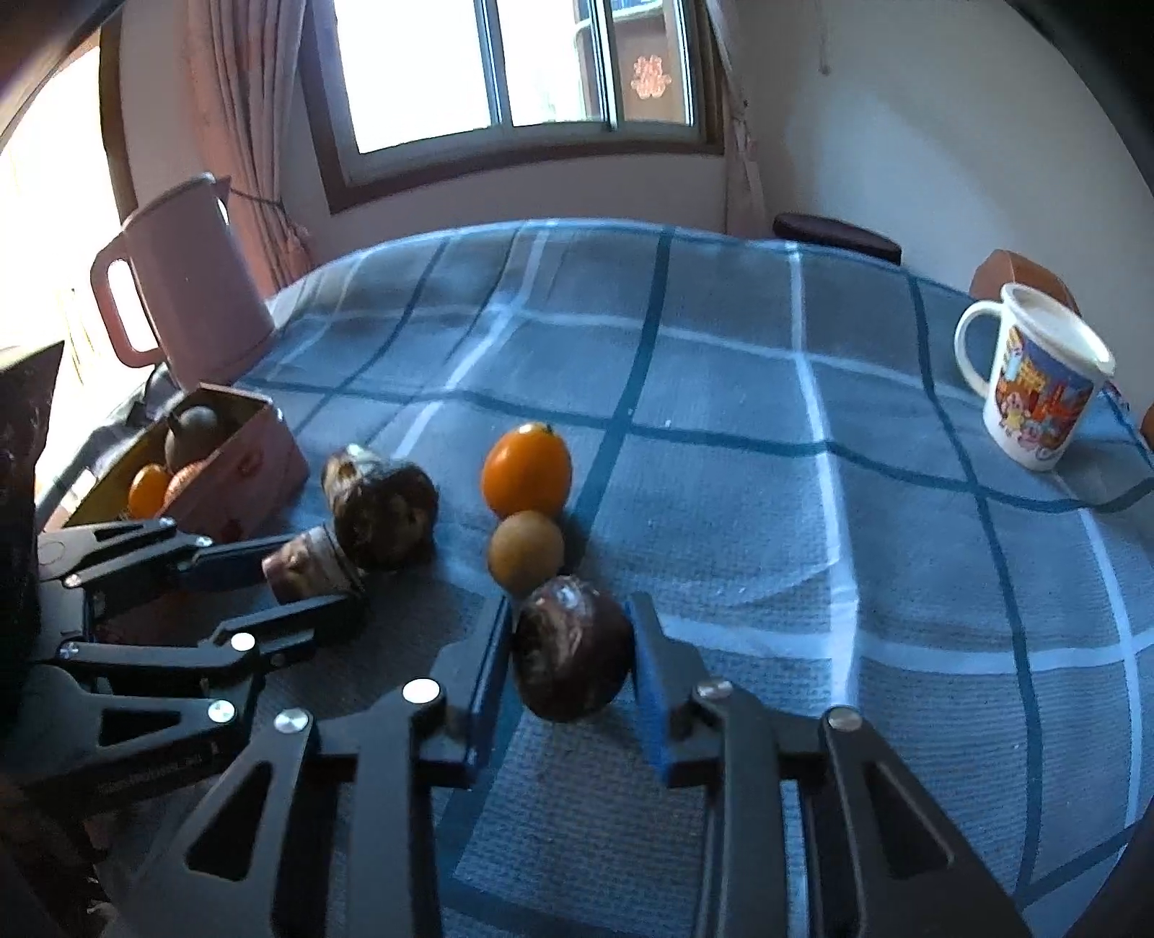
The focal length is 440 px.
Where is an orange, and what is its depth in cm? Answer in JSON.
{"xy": [526, 473], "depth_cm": 15.6}
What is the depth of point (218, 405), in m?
0.239
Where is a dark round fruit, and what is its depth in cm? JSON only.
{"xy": [570, 639], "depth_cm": 9.7}
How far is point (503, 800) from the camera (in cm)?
10.3
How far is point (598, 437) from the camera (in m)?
0.213
